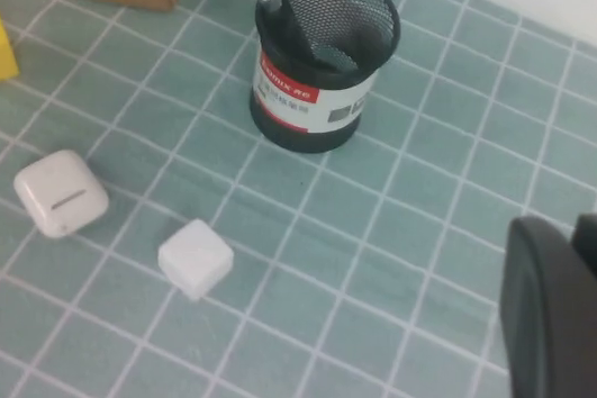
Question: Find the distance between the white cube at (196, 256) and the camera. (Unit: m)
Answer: 0.446m

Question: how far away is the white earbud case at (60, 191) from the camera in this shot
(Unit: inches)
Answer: 17.6in

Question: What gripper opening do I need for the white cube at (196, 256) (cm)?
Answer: 4.4cm

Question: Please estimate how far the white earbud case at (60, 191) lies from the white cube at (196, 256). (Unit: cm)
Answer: 9.9cm

